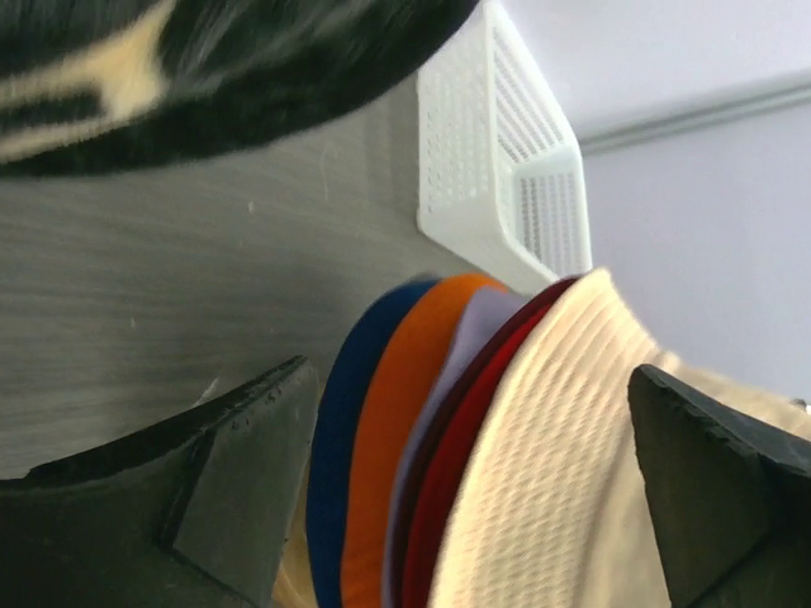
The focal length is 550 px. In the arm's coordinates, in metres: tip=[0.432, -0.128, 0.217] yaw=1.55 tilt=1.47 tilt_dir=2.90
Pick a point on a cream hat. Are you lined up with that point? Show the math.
Cream hat: pixel (548, 544)
Spot straight below the gripper: (44, 441)
Error right in the picture: about 0.098 m
Error up in the picture: about -0.038 m
Picture right, in the arm's axes = (cos(yaw), sin(yaw)) = (cos(1.55), sin(1.55)) = (0.021, 1.000)
Picture up, in the arm's axes = (-sin(yaw), cos(yaw)) = (-1.000, 0.021)
Move = error right * picture right + error up * picture up = 0.098 * (0.021, 1.000) + (-0.038) * (-1.000, 0.021) = (0.040, 0.097) m
Goal = tip + move = (0.432, -0.128) + (0.040, 0.097) = (0.472, -0.031) m
Length of the move = sqrt(0.040^2 + 0.097^2) = 0.105 m
Lined up (within 0.02 m)? 0.105 >= 0.02, so no
